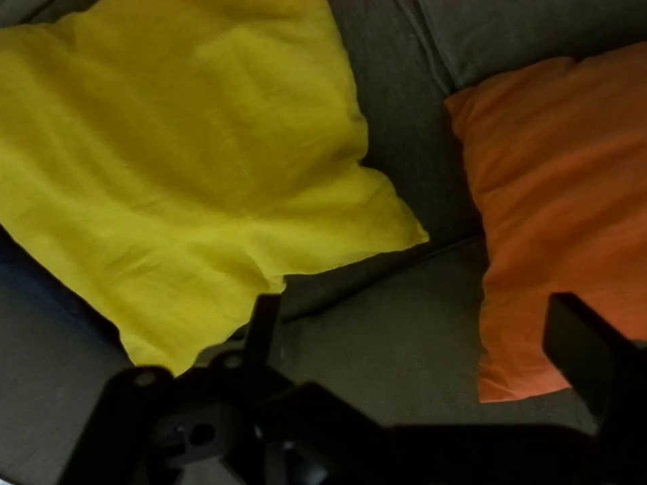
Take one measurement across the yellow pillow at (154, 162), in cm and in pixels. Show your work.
Real size ≈ 38.1 cm
Edge pixels: (4, 228), (353, 77)
Size in pixels = sqrt((353 - 4)^2 + (228 - 77)^2) = 380 px
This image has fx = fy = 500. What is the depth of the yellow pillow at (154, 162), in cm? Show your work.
Distance = focal length * real size / size in pixels = 500 * 38.1 / 380 = 50.1 cm
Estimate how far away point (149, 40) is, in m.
0.461
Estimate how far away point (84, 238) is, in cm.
50.5
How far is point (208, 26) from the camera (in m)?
0.448
